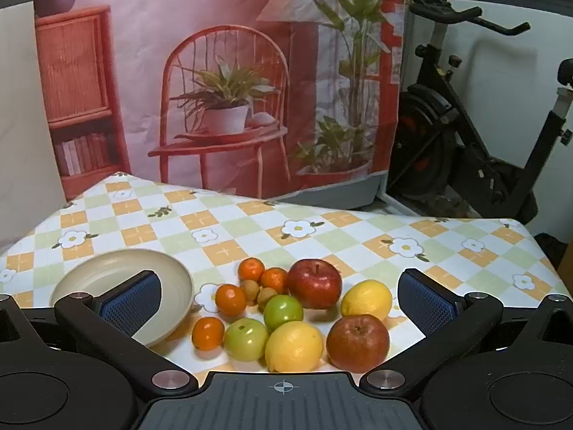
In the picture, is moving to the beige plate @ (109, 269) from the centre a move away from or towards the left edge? Towards.
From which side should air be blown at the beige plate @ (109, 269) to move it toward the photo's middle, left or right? Left.
